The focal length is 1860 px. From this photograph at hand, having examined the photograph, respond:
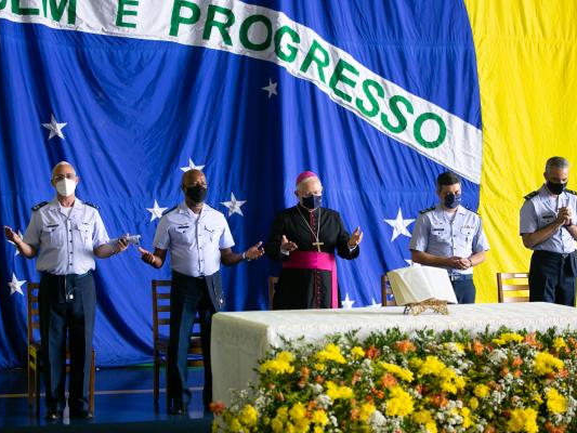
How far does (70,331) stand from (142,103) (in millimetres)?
3613

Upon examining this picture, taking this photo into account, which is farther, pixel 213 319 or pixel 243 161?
pixel 243 161

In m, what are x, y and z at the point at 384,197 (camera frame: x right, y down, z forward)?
(0.72, -0.14, 13.86)

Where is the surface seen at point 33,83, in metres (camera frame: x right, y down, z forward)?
(-1.75, -0.91, 12.73)

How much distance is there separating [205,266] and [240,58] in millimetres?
3595

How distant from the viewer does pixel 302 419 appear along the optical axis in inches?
212

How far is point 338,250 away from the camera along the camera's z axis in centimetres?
1016

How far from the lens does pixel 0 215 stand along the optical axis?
12562 millimetres

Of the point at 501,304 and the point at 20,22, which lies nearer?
the point at 501,304

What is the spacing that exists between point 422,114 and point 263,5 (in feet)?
5.09

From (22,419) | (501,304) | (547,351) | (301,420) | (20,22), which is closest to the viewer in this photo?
(301,420)

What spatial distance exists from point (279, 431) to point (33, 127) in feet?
24.7

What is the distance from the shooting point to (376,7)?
1408 cm

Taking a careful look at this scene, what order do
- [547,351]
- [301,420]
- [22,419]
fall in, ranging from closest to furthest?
1. [301,420]
2. [547,351]
3. [22,419]

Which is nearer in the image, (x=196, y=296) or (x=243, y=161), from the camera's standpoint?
(x=196, y=296)

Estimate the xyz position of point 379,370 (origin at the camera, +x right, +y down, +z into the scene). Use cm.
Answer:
(28, 48, 581)

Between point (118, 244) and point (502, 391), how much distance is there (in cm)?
372

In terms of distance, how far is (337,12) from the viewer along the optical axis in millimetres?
13819

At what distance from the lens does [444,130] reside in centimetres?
1428

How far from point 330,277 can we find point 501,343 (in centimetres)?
371

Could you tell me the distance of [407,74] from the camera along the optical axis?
46.5 feet

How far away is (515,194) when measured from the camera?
14.5m

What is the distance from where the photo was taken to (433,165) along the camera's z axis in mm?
14199
